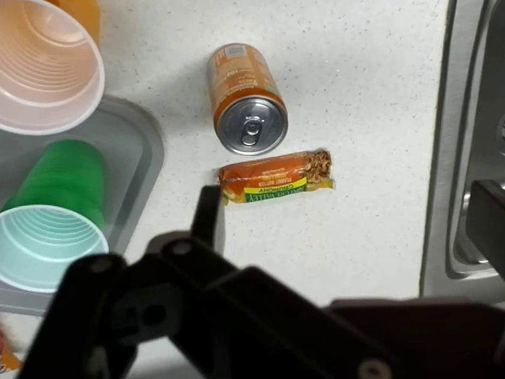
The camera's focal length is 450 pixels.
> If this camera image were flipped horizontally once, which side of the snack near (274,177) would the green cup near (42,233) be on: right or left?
right
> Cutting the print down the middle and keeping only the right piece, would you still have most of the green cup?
no
